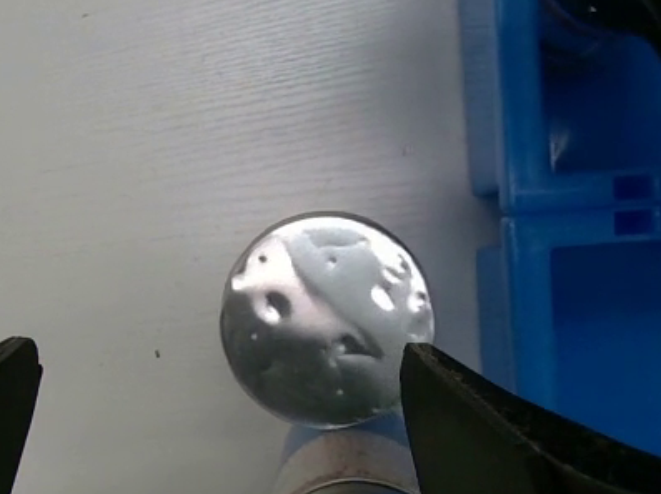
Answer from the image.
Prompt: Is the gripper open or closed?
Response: Open

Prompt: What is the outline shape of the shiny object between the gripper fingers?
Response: Round, like a circle

Prompt: Verify: the spot at pixel (327,316) has smaller depth from the camera than pixel (124,190). (Y/N)
Response: Y

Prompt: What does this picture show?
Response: A dented, shiny silver disc-like object sits over a pale surface between two dark gripper fingers, with blue plastic bins on the right.

